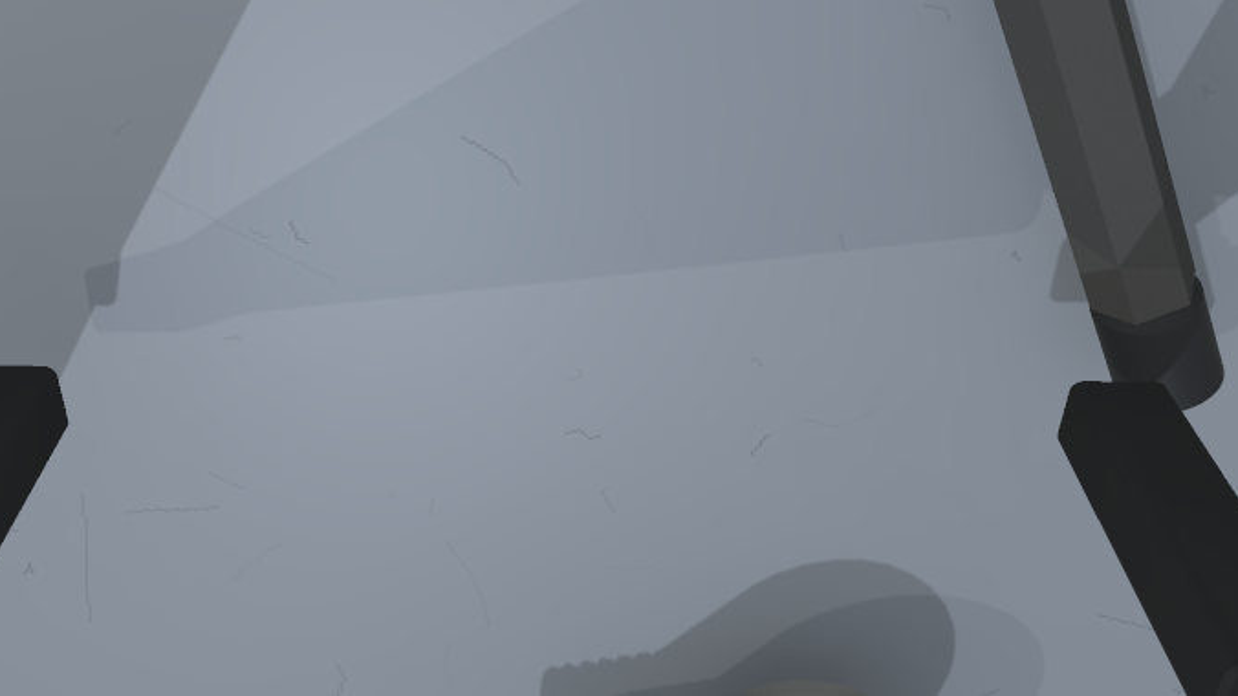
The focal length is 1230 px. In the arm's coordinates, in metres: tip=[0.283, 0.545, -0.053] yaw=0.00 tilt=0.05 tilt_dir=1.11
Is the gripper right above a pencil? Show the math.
Pencil: pixel (1068, 33)
Going straight down, the gripper lands at: (567, 327)
Error right in the picture ≈ 0.041 m
Error up in the picture ≈ 0.036 m
Picture right, in the arm's axes = (cos(yaw), sin(yaw)) = (cos(0.00), sin(0.00)) = (1.000, 0.000)
Picture up, in the arm's axes = (-sin(yaw), cos(yaw)) = (0.000, 1.000)
Move = error right × picture right + error up × picture up = 0.041 × (1.000, 0.000) + 0.036 × (0.000, 1.000) = (0.041, 0.036) m
Goal = tip + move = (0.283, 0.545) + (0.041, 0.036) = (0.324, 0.581) m
Length of the move = √(0.041² + 0.036²) = 0.055 m
Lined up (within 0.02 m)? 0.055 ≥ 0.02, so no
